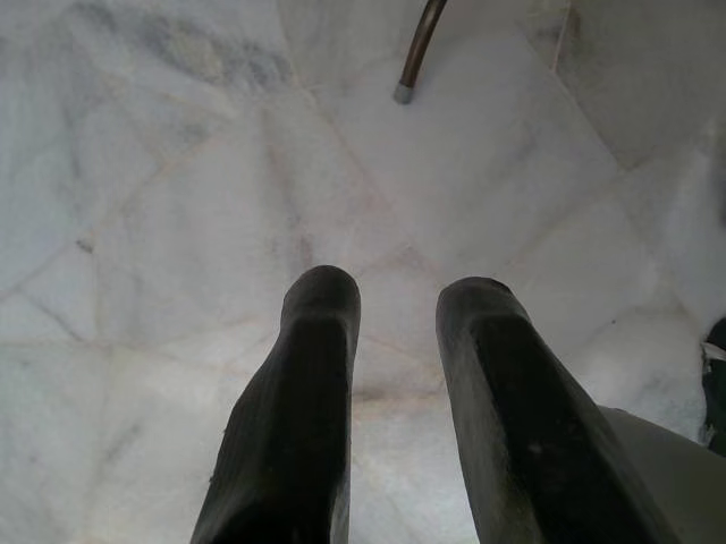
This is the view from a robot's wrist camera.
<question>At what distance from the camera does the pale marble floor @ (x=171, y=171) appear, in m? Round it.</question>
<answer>0.70 m</answer>
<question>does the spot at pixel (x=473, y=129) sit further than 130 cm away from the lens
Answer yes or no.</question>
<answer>no</answer>
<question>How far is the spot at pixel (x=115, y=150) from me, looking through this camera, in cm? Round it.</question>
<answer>72 cm</answer>
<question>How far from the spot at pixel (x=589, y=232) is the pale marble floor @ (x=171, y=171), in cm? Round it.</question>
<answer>61 cm</answer>
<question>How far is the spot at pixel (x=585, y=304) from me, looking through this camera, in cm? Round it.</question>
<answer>62 cm</answer>
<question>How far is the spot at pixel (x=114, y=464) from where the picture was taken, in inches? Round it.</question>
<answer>28 in</answer>
